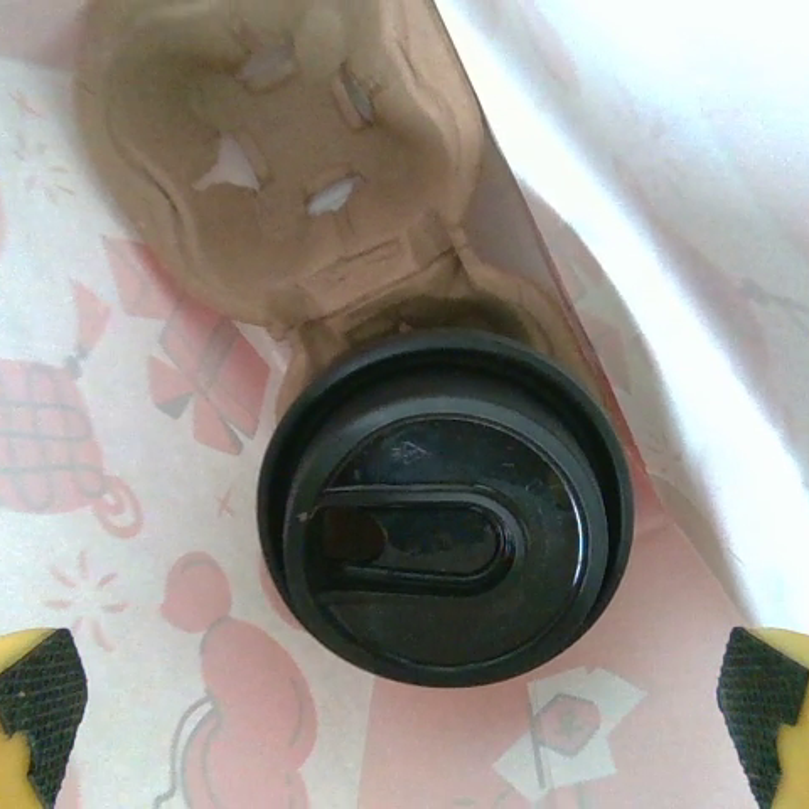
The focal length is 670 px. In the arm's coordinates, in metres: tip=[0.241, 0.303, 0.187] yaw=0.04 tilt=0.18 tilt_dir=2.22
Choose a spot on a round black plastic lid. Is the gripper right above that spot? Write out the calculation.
Round black plastic lid: pixel (444, 506)
Spot straight below the gripper: (425, 510)
Offset right in the picture ≈ 0.004 m
Offset up in the picture ≈ 0.001 m
Picture right, in the arm's axes = (cos(yaw), sin(yaw)) = (cos(0.04), sin(0.04)) = (0.999, 0.040)
Picture up, in the arm's axes = (-sin(yaw), cos(yaw)) = (-0.040, 0.999)
Move = offset right * picture right + offset up * picture up = 0.004 * (0.999, 0.040) + 0.001 * (-0.040, 0.999) = (0.004, 0.001) m
Goal = tip + move = (0.241, 0.303) + (0.004, 0.001) = (0.245, 0.304) m
Distance to move = sqrt(0.004^2 + 0.001^2) = 0.004 m
Lined up (within 0.02 m)? 0.004 < 0.02, so yes
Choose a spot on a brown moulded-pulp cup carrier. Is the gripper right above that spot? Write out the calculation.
Brown moulded-pulp cup carrier: pixel (273, 154)
Spot straight below the gripper: (425, 510)
Offset right in the picture ≈ -0.055 m
Offset up in the picture ≈ 0.078 m
Picture right, in the arm's axes = (cos(yaw), sin(yaw)) = (cos(0.04), sin(0.04)) = (0.999, 0.040)
Picture up, in the arm's axes = (-sin(yaw), cos(yaw)) = (-0.040, 0.999)
Move = offset right * picture right + offset up * picture up = -0.055 * (0.999, 0.040) + 0.078 * (-0.040, 0.999) = (-0.058, 0.076) m
Goal = tip + move = (0.241, 0.303) + (-0.058, 0.076) = (0.183, 0.379) m
Distance to move = sqrt((-0.058)^2 + 0.076^2) = 0.096 m
Lined up (within 0.02 m)? 0.096 >= 0.02, so no
